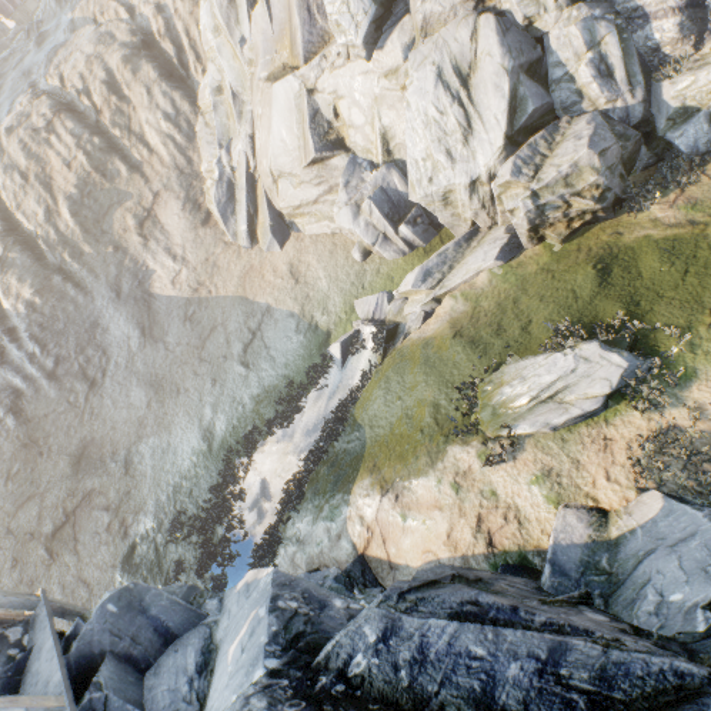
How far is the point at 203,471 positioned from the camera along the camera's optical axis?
21062mm

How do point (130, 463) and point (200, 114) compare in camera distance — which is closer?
point (130, 463)

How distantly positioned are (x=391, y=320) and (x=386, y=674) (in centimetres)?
1337

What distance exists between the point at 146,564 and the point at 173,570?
193 cm

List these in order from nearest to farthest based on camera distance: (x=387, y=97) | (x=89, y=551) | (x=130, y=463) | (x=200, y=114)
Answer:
1. (x=387, y=97)
2. (x=89, y=551)
3. (x=130, y=463)
4. (x=200, y=114)

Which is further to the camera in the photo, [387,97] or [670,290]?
[387,97]

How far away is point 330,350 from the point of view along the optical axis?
1935 centimetres

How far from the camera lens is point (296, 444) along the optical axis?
18468 mm

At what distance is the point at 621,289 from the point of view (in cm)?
1132

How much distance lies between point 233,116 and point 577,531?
2671 cm

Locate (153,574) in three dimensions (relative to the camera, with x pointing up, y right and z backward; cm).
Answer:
(-912, -841, -1978)

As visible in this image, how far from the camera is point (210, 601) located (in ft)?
40.8

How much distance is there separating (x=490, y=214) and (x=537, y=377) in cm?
730

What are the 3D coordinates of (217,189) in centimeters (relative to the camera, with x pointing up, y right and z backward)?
(977, -804, -2664)

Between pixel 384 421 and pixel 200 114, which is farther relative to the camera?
pixel 200 114

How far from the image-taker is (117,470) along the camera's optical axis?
23.9 meters

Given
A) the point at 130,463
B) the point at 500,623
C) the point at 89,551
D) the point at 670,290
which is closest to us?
the point at 500,623

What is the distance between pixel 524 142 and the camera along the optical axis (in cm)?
1443

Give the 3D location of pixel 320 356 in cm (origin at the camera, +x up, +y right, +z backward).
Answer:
(0, -146, -1943)

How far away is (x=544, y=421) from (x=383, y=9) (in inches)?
638

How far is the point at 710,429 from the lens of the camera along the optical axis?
8294 millimetres

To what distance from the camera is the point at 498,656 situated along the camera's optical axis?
4970mm

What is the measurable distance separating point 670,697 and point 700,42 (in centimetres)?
1519
